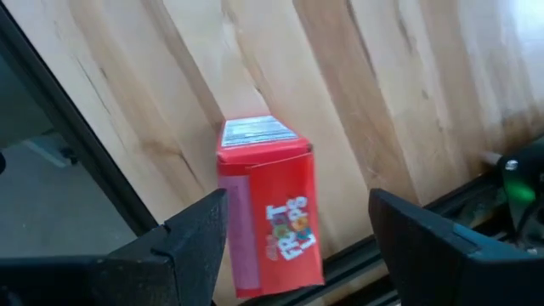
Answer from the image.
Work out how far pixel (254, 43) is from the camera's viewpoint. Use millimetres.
The camera is 214 millimetres from pixel (254, 43).
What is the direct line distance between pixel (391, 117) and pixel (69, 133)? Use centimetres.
I get 26.5 centimetres.
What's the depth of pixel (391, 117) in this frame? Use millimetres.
245 millimetres, roughly.
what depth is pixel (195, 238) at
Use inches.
Estimated at 2.8 inches.
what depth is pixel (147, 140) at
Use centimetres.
About 22.0 centimetres.
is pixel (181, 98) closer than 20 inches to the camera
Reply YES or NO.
YES.
